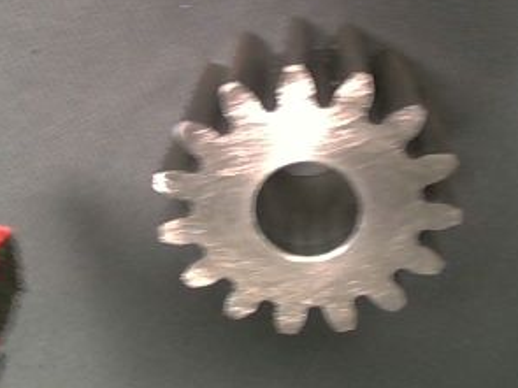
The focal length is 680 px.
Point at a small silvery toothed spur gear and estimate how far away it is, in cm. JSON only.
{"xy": [304, 194], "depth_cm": 11.1}
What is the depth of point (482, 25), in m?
0.106
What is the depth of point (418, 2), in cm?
10.6
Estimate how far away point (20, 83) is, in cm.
11.3
